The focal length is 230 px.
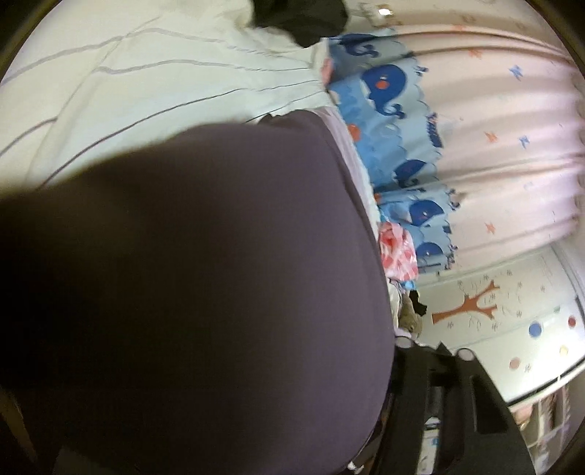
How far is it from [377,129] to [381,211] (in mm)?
435

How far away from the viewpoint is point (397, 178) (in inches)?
46.32

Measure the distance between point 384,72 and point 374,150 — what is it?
16.99 inches

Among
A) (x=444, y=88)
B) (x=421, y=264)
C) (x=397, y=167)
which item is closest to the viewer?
(x=444, y=88)

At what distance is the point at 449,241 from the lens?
134.0 cm

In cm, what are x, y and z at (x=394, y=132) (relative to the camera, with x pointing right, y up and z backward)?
(51.3, 57.1, -96.8)

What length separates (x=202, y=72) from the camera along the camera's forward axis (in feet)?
0.62

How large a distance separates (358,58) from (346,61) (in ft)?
0.21

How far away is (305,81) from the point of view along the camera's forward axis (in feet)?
2.08

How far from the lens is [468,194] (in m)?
0.99

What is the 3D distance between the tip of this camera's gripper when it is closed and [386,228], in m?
0.99

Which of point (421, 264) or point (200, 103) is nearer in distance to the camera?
point (200, 103)

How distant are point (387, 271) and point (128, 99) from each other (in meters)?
1.08

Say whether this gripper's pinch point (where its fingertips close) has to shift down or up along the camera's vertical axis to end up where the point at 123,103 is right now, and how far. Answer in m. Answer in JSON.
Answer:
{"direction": "up", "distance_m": 0.131}

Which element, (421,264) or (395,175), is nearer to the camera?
(395,175)

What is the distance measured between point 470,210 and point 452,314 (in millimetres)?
904

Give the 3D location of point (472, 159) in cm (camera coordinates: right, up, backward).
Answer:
(105.7, 50.1, -95.2)

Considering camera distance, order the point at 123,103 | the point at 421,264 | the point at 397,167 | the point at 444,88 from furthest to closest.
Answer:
the point at 421,264
the point at 397,167
the point at 444,88
the point at 123,103

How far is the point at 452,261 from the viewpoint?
57.65 inches

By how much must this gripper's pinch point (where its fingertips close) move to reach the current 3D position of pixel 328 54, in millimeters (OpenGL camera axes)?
(161, 893, -613)

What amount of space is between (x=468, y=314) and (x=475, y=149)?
4.162 feet

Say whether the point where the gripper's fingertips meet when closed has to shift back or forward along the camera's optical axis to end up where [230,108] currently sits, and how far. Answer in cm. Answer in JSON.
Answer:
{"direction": "forward", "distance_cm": 11.1}

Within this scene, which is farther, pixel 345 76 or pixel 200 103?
pixel 345 76

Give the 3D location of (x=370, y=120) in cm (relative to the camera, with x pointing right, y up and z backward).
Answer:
(38.0, 61.0, -94.8)

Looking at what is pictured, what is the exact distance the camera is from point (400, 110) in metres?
0.88

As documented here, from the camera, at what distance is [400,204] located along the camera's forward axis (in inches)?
44.11

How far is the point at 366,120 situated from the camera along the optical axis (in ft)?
3.13
